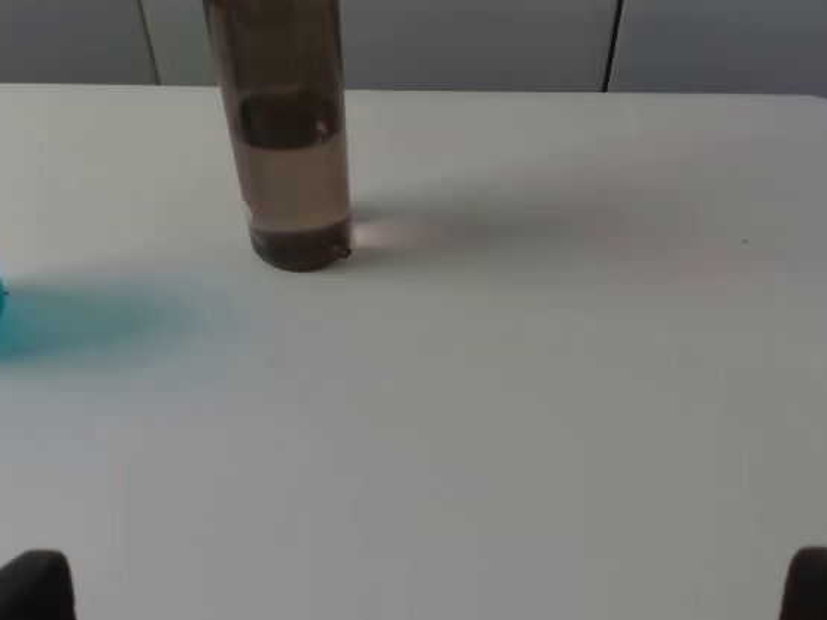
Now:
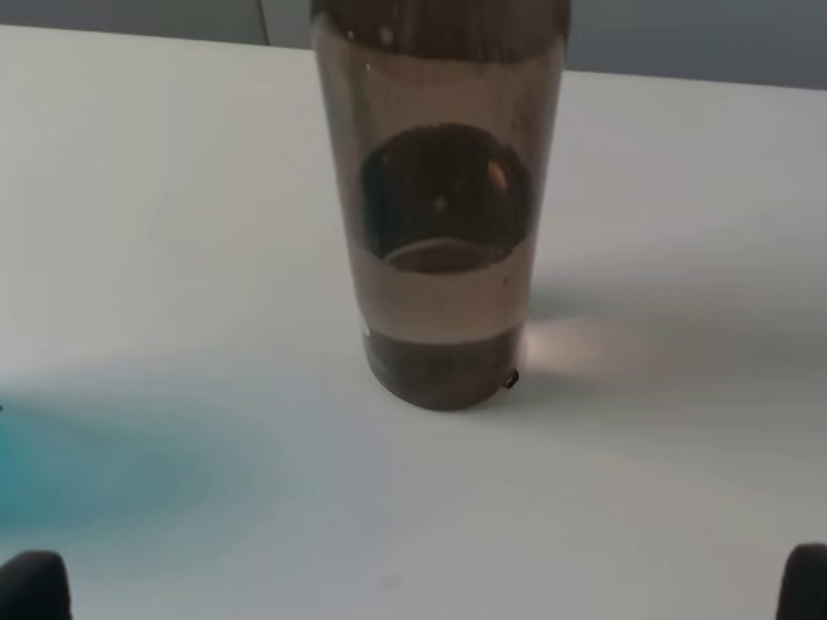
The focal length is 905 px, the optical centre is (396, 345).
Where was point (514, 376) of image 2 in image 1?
[348, 251]
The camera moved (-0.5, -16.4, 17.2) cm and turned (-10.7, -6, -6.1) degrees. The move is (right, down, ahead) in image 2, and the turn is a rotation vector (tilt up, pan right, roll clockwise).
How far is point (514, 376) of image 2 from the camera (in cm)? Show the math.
Match in image 1: (348, 251)
Lens distortion: small
Corrected for the turn = (348, 251) rotated by (10.7, 6, 6.1) degrees = (463, 75)
Parallax in y = 75 - 376 = -301 px
Pixels from centre = 75 - 345 = -270 px
Depth = (focal length * move down - pixels from centre * move ahead) / parallax = (905 * (-16.4) - (-270) * 17.2) / (-301) = (-14842 - (-4644)) / (-301) = -10198 / (-301) = 33.9 cm
